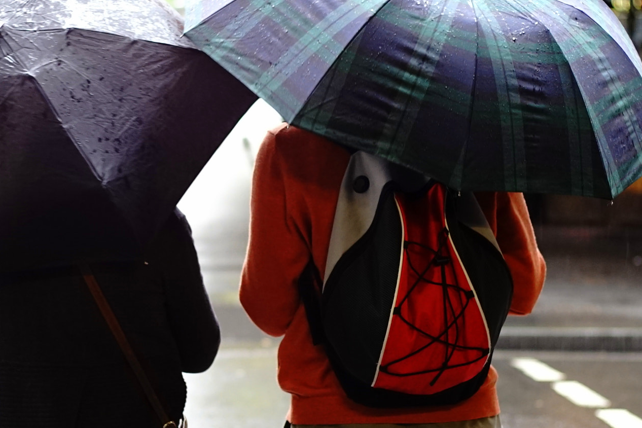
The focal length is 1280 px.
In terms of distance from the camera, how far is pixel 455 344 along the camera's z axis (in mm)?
2663

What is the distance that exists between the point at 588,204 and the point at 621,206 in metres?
0.43

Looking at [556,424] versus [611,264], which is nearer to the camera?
[556,424]

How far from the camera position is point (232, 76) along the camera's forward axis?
276 centimetres

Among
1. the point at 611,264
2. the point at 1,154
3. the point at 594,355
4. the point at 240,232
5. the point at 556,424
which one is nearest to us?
the point at 1,154

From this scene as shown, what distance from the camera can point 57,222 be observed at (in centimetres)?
251

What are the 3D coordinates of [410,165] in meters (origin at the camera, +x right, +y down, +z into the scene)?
(0.17, -0.09, 2.47)

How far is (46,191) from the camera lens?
2.50 meters

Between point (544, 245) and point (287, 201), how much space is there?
1411cm

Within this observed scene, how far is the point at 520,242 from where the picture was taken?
295 centimetres

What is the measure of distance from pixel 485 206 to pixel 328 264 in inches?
17.3

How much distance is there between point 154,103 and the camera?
260 cm

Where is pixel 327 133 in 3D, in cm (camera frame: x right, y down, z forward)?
(1, -16, 249)

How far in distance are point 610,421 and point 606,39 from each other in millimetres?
4980

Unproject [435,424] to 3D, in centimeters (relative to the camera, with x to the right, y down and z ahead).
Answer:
(25, 45, 277)

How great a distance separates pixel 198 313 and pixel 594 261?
497 inches

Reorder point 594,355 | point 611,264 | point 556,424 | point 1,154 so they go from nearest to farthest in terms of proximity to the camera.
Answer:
point 1,154 → point 556,424 → point 594,355 → point 611,264

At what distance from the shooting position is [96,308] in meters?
2.66

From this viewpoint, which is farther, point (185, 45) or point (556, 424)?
point (556, 424)

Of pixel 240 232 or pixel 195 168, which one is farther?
pixel 240 232

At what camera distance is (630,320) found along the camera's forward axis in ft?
35.1

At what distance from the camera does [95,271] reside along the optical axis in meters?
2.66

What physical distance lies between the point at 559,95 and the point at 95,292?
3.44 ft
